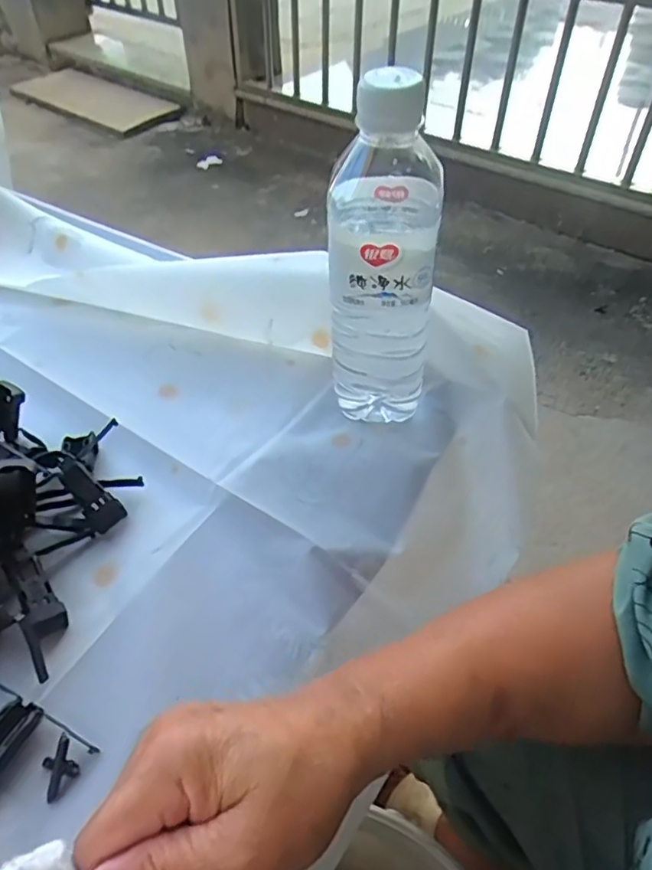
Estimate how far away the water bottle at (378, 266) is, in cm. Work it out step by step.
Opposite edges: (399, 65), (360, 420)
Real span ≈ 21.1 cm
Span in the image = √((399 - 360)² + (420 - 65)²) = 357 px
Focal length ≈ 600 px
Depth = focal length · real span / span in the image = 600 · 21.1 / 357 = 35.5 cm
